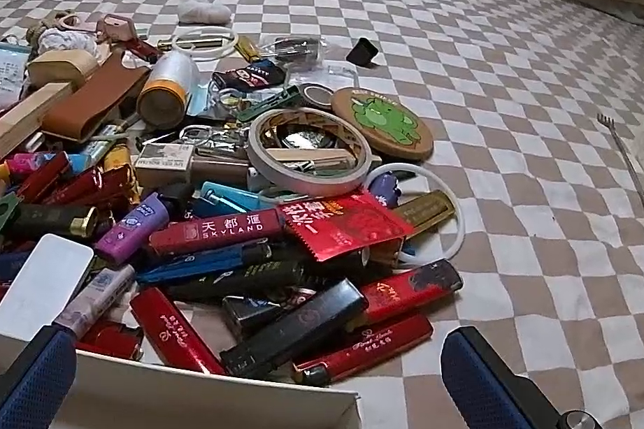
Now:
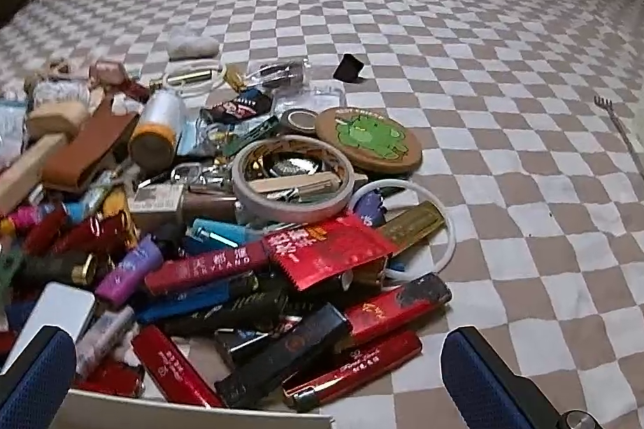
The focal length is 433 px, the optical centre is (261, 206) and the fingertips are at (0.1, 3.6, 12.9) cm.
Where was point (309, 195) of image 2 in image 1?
[324, 169]
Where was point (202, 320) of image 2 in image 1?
[210, 285]
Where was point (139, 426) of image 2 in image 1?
[138, 394]
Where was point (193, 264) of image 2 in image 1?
[202, 226]
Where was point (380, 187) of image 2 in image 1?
[394, 170]
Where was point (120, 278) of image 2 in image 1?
[123, 234]
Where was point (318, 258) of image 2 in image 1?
[337, 231]
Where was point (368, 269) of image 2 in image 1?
[384, 248]
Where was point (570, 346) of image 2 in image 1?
[571, 346]
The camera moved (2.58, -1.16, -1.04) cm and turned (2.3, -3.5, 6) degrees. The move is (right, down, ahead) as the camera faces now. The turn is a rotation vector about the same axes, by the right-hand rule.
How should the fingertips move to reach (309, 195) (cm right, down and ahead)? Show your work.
In image 1: (324, 169)
Lens distortion: small
Without the rotation = (324, 169) rotated by (-2.3, 3.5, -6) degrees = (348, 178)
Disparity in x = 348 - 309 = 39 px
Pixels from centre = 348 - 261 = 87 px
Depth = (focal length * move right - pixels from centre * move ahead) / disparity = (433 * 2.58 - 87 * (-1.04)) / 39 = (1117.14 - (-90.48)) / 39 = 1207.62 / 39 = 31.0 cm
Right of the camera = (x - centre x) * depth / focal length = (309 - 261) * 31.0 / 433 = 3.4 cm
Down from the camera = (y - centre y) * depth / focal length = (195 - 206) * 31.0 / 433 = -0.8 cm
Offset = (right, down, depth) - fingertips = (3.4, -0.8, 31.0) - (0.1, 3.6, 12.9) = (3.3, -4.4, 18.1) cm
Is that point where the fingertips would close? no
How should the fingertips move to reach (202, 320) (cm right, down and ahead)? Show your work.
In image 1: (210, 285)
Lens distortion: small
Without the rotation = (210, 285) rotated by (-2.3, 3.5, -6) degrees = (246, 306)
Disparity in x = 246 - 202 = 44 px
Pixels from centre = 246 - 261 = -15 px
Depth = (focal length * move right - pixels from centre * move ahead) / disparity = (433 * 2.58 - (-15) * (-1.04)) / 44 = (1117.14 - 15.6) / 44 = 1101.54 / 44 = 25.0 cm
Right of the camera ≈ -3.5 cm
Down from the camera ≈ 6.8 cm
Offset = (right, down, depth) - fingertips = (-3.5, 6.8, 25.0) - (0.1, 3.6, 12.9) = (-3.6, 3.2, 12.1) cm
Is that point where the fingertips would close? no
